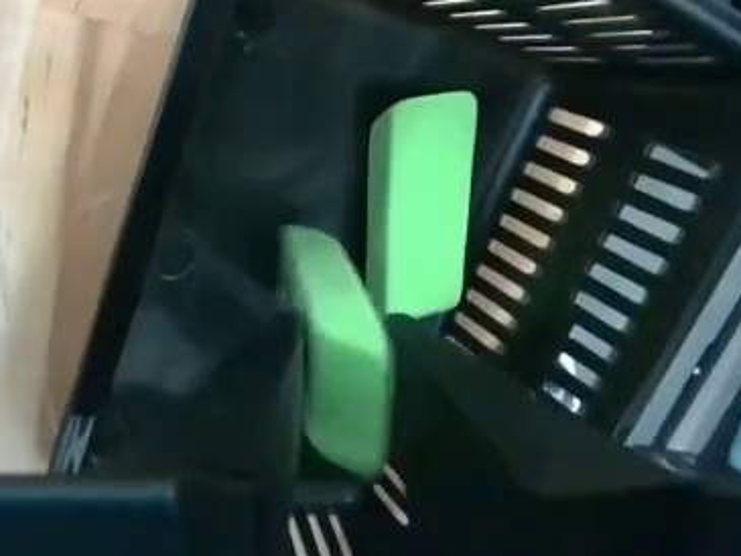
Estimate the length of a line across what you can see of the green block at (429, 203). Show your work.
Physical size: about 2.3 cm
Opposite edges: (368, 200), (469, 206)
Size in pixels = sqrt((469 - 368)^2 + (206 - 200)^2) = 101 px
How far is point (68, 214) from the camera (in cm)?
13.2
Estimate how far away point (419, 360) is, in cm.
8.6
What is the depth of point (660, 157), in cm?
13.1
